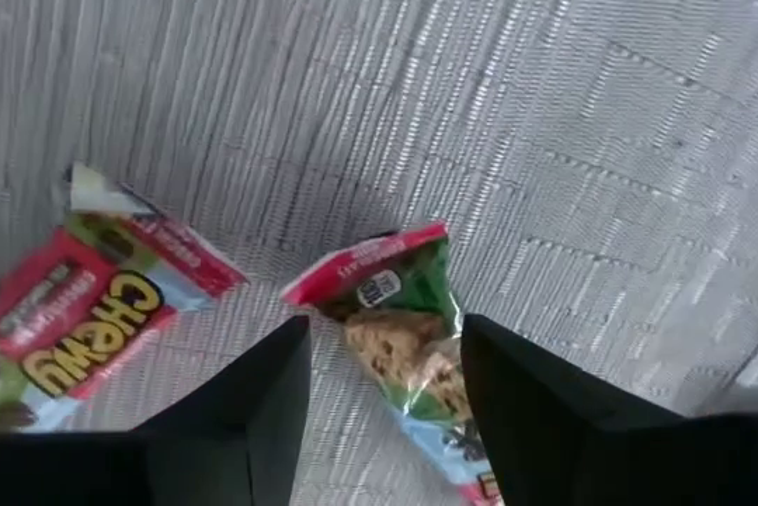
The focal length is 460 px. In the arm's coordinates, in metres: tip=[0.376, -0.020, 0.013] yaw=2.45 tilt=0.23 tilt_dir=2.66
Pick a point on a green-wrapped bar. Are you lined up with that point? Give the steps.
Green-wrapped bar: pixel (404, 338)
Going straight down, the gripper lands at: (376, 320)
Error right in the image ~ 0.008 m
Error up in the image ~ -0.005 m
Image right, in the arm's axes = (cos(yaw), sin(yaw)) = (cos(2.45), sin(2.45)) = (-0.770, 0.638)
Image up, in the arm's axes = (-sin(yaw), cos(yaw)) = (-0.638, -0.770)
Move = error right * image right + error up * image up = 0.008 * (-0.770, 0.638) + (-0.005) * (-0.638, -0.770) = (-0.003, 0.009) m
Target = tip + move = (0.376, -0.020) + (-0.003, 0.009) = (0.373, -0.011) m
Length of the move = sqrt((-0.003)**2 + 0.009**2) = 0.009 m
Lined up (within 0.02 m)? 0.009 < 0.02, so yes
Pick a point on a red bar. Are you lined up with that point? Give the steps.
Red bar: pixel (70, 338)
Going straight down, the gripper lands at: (376, 320)
Error right in the image ~ -0.069 m
Error up in the image ~ 0.004 m
Image right, in the arm's axes = (cos(yaw), sin(yaw)) = (cos(2.45), sin(2.45)) = (-0.770, 0.638)
Image up, in the arm's axes = (-sin(yaw), cos(yaw)) = (-0.638, -0.770)
Move = error right * image right + error up * image up = -0.069 * (-0.770, 0.638) + 0.004 * (-0.638, -0.770) = (0.051, -0.047) m
Target = tip + move = (0.376, -0.020) + (0.051, -0.047) = (0.427, -0.067) m
Length of the move = sqrt(0.051**2 + (-0.047)**2) = 0.069 m
Lined up (within 0.02 m)? 0.069 >= 0.02, so no
